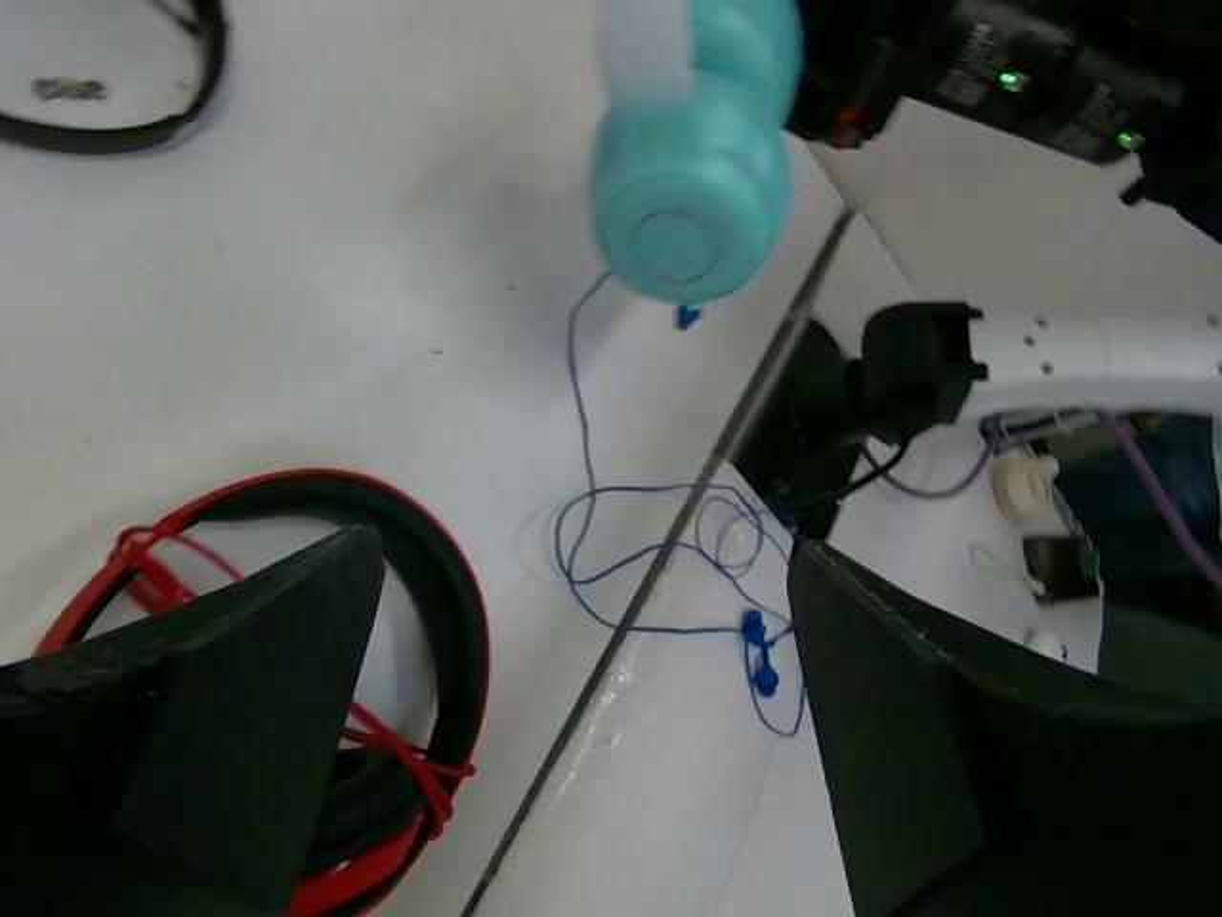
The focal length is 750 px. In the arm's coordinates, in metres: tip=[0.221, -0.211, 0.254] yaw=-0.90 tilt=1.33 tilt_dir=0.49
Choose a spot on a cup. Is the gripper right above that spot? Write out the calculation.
Cup: pixel (688, 163)
Going straight down, the gripper lands at: (265, 663)
Gap right in the image: about 0.050 m
Gap up in the image: about 0.144 m
Image right, in the arm's axes = (cos(yaw), sin(yaw)) = (cos(-0.90), sin(-0.90)) = (0.622, -0.783)
Image up, in the arm's axes = (-sin(yaw), cos(yaw)) = (0.783, 0.622)
Move = gap right * image right + gap up * image up = 0.050 * (0.622, -0.783) + 0.144 * (0.783, 0.622) = (0.144, 0.050) m
New position = tip + move = (0.221, -0.211) + (0.144, 0.050) = (0.365, -0.161) m
Length of the move = sqrt(0.144^2 + 0.050^2) = 0.152 m
Lined up (within 0.02 m)? 0.152 >= 0.02, so no
